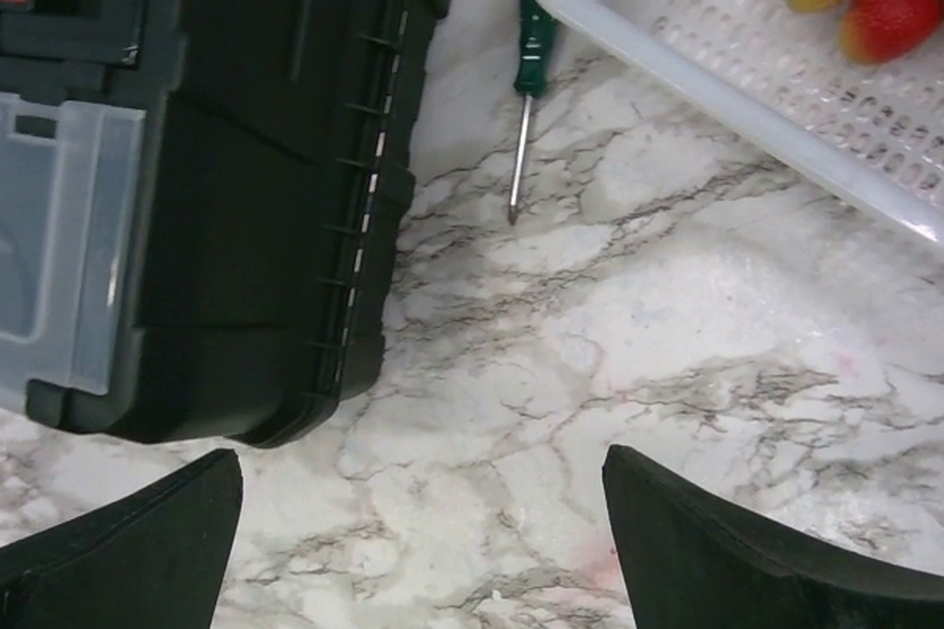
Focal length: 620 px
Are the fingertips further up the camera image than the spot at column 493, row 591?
Yes.

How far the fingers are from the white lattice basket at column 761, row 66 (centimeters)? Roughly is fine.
31 centimeters.

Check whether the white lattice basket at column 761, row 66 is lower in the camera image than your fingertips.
No.

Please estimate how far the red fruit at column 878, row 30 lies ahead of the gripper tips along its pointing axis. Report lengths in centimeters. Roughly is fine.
22 centimeters.

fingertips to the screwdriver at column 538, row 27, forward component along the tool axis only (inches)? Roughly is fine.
12 inches.

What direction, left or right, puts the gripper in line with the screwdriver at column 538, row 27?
Right.

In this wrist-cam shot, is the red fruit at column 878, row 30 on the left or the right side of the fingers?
Right.

